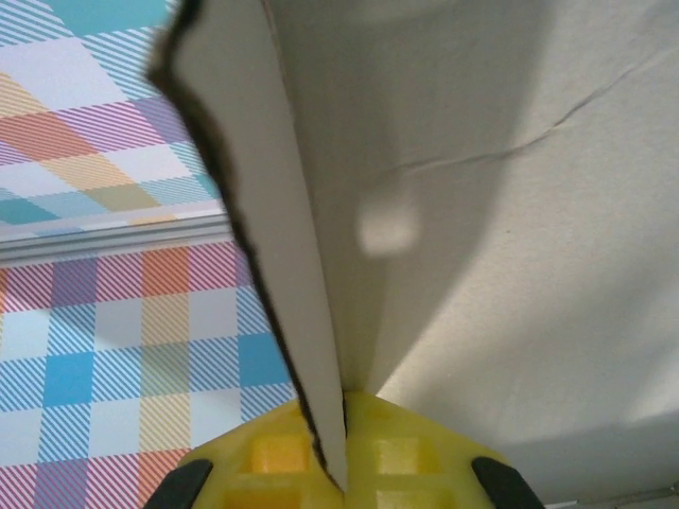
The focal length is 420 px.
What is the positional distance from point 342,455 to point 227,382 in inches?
27.14

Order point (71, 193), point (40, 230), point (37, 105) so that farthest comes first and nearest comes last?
point (40, 230)
point (71, 193)
point (37, 105)

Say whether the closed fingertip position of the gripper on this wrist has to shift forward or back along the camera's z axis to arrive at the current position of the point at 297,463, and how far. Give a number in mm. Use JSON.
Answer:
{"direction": "back", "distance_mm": 21}

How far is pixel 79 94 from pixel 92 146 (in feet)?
0.338

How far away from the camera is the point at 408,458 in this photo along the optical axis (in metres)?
0.071

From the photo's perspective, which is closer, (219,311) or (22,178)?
(22,178)

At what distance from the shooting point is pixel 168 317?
0.742 meters

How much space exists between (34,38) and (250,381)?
540mm

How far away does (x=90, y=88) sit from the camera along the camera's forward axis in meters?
0.418

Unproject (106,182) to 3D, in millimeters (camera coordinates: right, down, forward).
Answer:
(-332, -107, 604)

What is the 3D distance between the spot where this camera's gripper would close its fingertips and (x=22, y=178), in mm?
659

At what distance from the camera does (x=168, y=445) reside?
0.682 m

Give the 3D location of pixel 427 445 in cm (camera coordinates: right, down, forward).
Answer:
(1.5, 3.1, 6.9)

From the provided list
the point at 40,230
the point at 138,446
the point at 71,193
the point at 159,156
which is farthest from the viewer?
the point at 40,230

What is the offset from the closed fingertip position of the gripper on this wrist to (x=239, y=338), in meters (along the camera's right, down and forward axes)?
(-0.167, 0.109, 0.630)

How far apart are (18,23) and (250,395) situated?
56.5 cm

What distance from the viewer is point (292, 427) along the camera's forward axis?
7.3cm

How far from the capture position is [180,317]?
2.428 ft

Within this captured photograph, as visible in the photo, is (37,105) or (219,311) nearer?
(37,105)

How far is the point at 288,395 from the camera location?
2.268 ft

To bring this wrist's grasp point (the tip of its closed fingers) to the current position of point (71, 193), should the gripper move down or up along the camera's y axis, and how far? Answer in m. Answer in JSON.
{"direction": "up", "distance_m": 0.129}

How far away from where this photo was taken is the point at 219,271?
75.9cm

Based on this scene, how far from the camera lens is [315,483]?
58mm

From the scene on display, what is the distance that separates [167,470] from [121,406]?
133 mm

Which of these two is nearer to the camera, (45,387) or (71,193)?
(71,193)

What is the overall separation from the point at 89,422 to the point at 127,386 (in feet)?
0.277

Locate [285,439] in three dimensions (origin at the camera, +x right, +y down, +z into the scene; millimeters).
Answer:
(-8, 31, 71)
